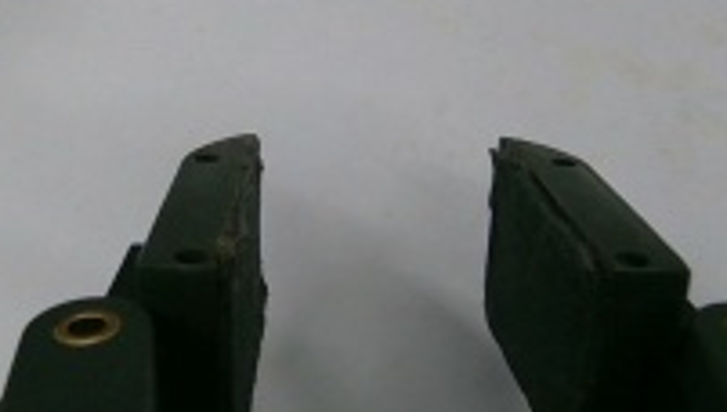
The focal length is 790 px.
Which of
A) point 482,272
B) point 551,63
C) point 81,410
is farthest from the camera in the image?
point 551,63

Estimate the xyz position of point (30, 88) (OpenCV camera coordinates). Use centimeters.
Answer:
(-6.3, -2.2, 14.5)

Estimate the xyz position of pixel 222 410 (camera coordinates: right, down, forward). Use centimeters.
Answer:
(-1.3, 1.9, 7.4)

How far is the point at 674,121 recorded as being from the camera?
13.7 cm

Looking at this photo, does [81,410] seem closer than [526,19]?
Yes

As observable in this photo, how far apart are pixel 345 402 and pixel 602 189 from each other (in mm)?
50

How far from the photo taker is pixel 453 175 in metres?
0.13

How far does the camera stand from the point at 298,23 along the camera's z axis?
0.15 meters

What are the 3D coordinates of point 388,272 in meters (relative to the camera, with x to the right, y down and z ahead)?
(0.004, 0.010, 0.124)

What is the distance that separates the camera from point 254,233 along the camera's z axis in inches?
3.50

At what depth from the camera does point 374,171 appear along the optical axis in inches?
5.26

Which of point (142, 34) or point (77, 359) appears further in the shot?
point (142, 34)

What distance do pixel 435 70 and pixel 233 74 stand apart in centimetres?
3.8

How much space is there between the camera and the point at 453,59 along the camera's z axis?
0.15m

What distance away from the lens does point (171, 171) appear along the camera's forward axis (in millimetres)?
136

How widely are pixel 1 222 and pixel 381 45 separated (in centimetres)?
7.5

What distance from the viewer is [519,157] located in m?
0.09

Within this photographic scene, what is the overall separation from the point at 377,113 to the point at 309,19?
0.088 feet

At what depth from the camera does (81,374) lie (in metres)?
0.06

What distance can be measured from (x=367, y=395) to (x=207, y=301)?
4.9 cm

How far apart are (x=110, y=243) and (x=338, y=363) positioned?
43mm

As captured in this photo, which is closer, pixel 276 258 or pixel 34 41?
pixel 276 258

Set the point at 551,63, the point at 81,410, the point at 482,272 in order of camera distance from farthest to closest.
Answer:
the point at 551,63 → the point at 482,272 → the point at 81,410
